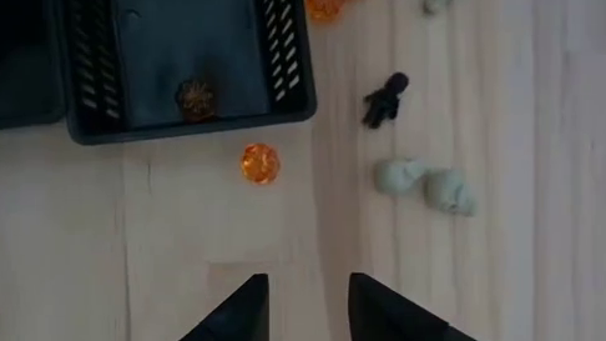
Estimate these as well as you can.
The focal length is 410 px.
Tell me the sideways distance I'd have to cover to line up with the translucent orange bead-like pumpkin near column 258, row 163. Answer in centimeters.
Something like 1.6 centimeters to the left.
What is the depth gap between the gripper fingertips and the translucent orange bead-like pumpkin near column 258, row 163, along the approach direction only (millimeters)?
It's 132 millimeters.
